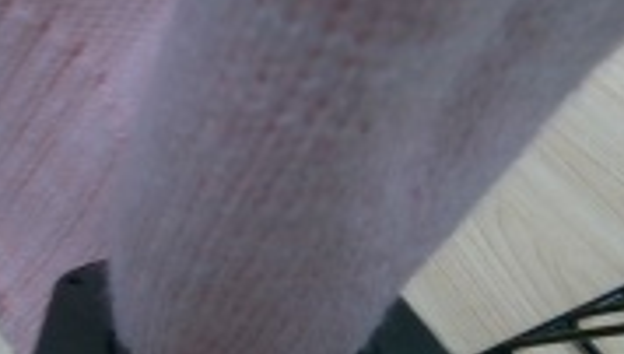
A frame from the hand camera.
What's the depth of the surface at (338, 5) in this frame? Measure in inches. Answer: Approx. 2.3 in.
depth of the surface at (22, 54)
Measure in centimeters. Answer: Approx. 10.5 cm.
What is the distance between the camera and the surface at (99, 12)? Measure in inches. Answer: Approx. 4.1 in.
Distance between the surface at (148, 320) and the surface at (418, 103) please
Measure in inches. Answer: Approx. 1.4 in.
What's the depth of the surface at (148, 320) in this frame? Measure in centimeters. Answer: Approx. 8.1 cm.
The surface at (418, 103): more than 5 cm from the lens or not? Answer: Yes.
